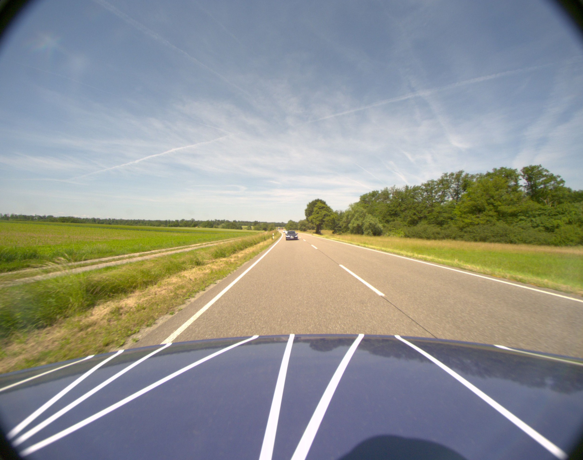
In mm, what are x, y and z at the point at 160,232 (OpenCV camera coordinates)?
(-33767, -66, 52497)

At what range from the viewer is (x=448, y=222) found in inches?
2361

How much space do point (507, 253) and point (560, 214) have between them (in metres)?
34.3

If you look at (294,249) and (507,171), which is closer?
(294,249)

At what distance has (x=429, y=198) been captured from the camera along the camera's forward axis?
68.1m

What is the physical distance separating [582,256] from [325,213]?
53176 mm

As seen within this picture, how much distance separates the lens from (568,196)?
51336 mm

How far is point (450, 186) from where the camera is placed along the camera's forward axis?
69444 millimetres

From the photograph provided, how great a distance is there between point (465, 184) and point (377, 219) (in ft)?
84.4

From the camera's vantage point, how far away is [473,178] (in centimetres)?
6127

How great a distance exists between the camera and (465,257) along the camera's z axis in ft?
62.8

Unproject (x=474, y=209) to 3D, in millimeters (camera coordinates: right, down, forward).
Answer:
(47318, -5835, 53431)

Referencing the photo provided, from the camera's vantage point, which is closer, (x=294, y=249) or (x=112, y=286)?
(x=112, y=286)

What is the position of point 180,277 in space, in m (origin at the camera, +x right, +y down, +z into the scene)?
(-4.19, 1.68, 7.64)

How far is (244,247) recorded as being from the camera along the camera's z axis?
18.3 m

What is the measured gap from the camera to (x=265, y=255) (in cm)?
1372

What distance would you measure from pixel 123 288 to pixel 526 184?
8477 cm

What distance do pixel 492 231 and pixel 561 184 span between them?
29.2 metres

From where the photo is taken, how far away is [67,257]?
1057 cm

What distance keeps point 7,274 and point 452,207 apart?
8035 cm

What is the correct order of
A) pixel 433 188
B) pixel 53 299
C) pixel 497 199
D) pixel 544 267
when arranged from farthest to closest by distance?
pixel 433 188, pixel 497 199, pixel 544 267, pixel 53 299

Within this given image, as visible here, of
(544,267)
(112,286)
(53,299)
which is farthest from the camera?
(544,267)

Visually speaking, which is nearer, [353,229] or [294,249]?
[294,249]
